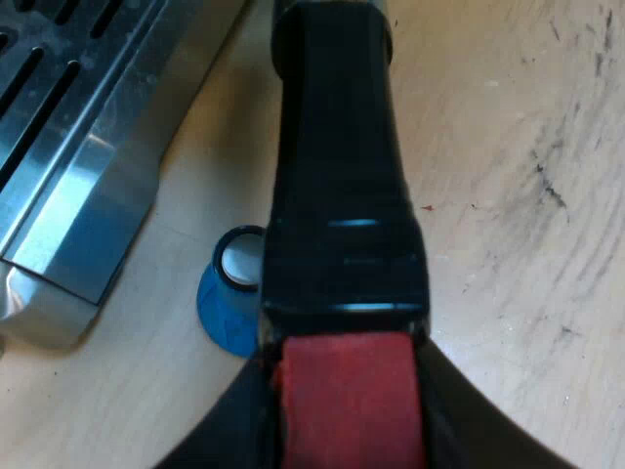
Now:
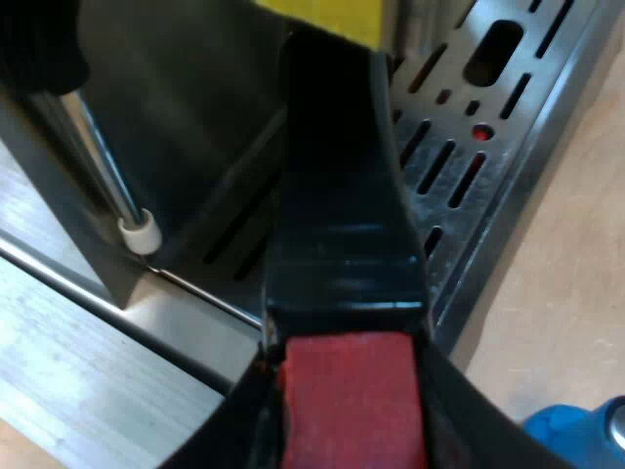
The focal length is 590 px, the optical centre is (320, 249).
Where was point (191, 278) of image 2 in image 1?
out of view
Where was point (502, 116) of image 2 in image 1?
out of view
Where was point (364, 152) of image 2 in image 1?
moved
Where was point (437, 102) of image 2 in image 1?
out of view
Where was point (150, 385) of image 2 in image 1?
out of view
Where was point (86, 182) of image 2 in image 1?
out of view
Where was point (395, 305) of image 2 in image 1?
moved
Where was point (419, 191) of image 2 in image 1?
[57, 21]
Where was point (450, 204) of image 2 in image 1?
[93, 34]
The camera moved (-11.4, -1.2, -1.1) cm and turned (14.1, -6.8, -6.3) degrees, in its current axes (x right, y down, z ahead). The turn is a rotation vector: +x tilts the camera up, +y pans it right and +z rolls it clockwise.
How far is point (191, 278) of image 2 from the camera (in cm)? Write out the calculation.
In image 1: out of view, so can't triangulate
Depth ≈ 25.1 cm
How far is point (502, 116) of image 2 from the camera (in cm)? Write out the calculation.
In image 1: out of view, so can't triangulate
Depth ≈ 30.7 cm
